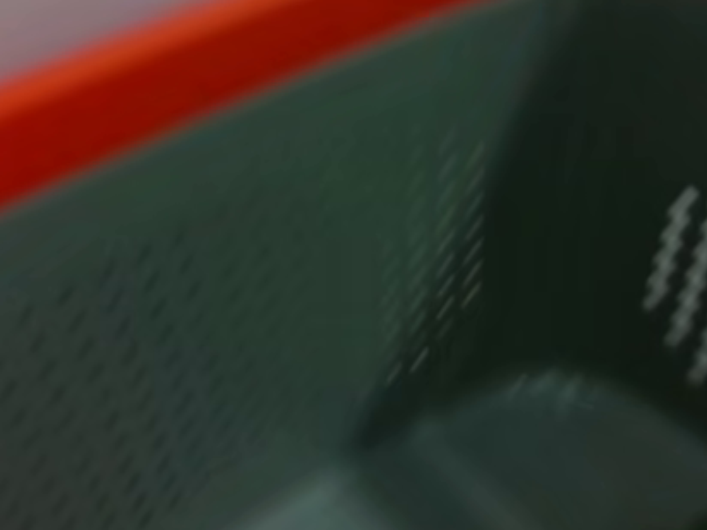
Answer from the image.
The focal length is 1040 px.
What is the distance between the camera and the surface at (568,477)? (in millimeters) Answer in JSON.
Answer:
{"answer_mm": 355}
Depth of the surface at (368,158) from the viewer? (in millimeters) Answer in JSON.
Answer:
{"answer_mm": 266}
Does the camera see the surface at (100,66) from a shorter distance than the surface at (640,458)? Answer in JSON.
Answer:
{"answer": true}
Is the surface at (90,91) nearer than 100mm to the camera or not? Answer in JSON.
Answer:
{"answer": false}
